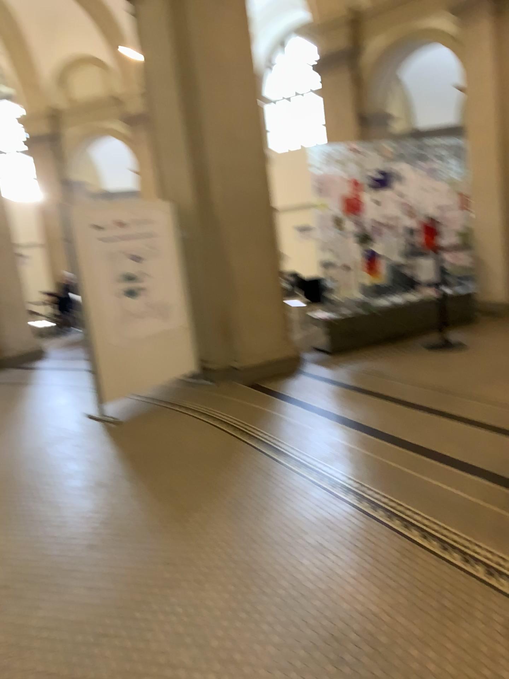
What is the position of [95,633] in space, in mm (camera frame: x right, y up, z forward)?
(-636, -1177, 2254)

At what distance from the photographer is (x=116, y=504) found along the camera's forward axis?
3.38m

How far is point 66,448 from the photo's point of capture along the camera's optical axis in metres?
4.49

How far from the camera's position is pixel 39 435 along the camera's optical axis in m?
4.91

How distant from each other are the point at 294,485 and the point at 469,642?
1.48 meters

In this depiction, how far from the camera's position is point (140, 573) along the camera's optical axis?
2629mm

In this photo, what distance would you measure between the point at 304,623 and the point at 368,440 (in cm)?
185

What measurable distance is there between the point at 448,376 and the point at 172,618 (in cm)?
342

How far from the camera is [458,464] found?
3314 millimetres

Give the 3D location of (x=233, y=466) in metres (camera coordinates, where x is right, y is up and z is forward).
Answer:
(-0.15, -0.85, 3.72)

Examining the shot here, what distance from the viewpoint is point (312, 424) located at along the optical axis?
428 cm

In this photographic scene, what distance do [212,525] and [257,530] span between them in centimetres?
26

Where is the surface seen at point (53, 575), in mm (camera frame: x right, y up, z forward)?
(-965, -1134, 2705)

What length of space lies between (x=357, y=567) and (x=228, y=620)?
1.99 ft

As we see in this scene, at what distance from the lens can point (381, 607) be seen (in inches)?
86.0

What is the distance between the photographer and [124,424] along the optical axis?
4.93 m

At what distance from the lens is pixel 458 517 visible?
273cm
